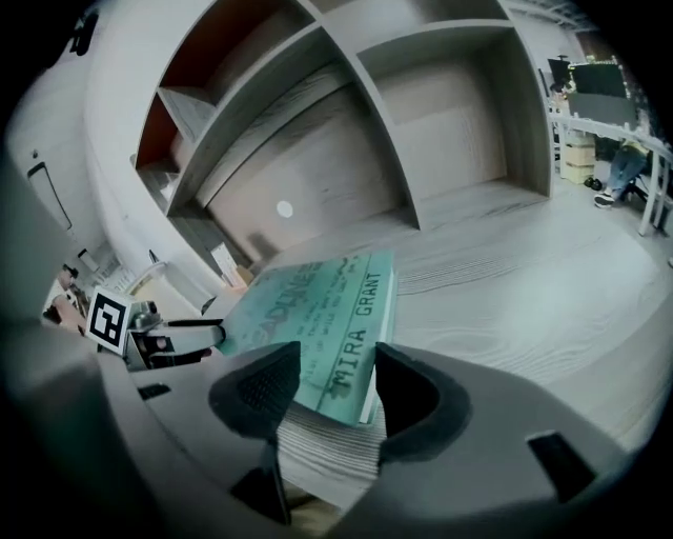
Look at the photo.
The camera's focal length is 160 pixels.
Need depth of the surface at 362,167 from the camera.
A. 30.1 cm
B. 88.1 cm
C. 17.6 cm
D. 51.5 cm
A.

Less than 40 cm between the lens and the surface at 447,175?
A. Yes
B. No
A.

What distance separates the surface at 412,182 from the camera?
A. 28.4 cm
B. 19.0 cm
B.

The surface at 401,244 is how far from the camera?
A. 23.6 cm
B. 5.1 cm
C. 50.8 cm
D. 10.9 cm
A.

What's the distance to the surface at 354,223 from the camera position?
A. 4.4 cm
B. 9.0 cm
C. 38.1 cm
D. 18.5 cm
C.

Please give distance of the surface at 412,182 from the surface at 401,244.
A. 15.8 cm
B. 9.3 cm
B.

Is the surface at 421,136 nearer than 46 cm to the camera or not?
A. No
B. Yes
B.

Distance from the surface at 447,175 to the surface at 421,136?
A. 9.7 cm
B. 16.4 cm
A.

